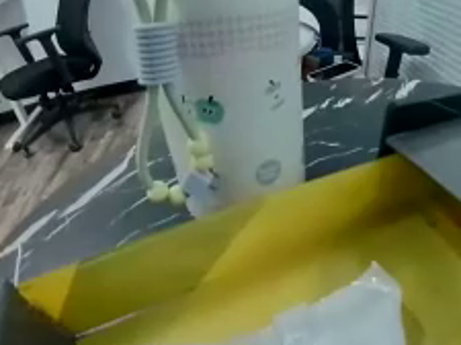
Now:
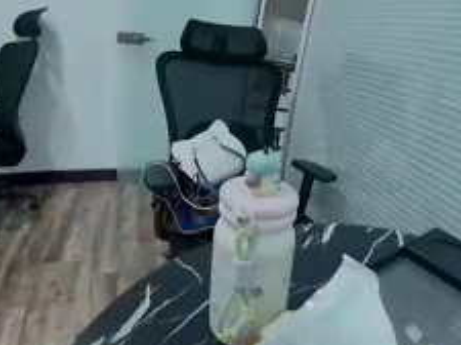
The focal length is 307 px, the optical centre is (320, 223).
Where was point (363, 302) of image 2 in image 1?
moved
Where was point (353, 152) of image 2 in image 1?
[450, 22]
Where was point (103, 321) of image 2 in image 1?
[66, 188]
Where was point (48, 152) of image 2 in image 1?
[126, 60]
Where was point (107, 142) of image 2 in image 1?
hidden
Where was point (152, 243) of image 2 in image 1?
hidden
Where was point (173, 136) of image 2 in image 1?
hidden
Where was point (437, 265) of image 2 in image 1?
out of view
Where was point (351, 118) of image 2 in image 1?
out of view
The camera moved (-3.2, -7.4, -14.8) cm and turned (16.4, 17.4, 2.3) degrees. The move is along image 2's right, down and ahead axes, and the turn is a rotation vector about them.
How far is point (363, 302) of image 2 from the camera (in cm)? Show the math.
Match in image 1: it moved, so can't triangulate
Depth ≈ 13.1 cm
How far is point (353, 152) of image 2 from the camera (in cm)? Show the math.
Match in image 1: (450, 22)
Lens distortion: too large to triangulate
Depth ≈ 107.7 cm
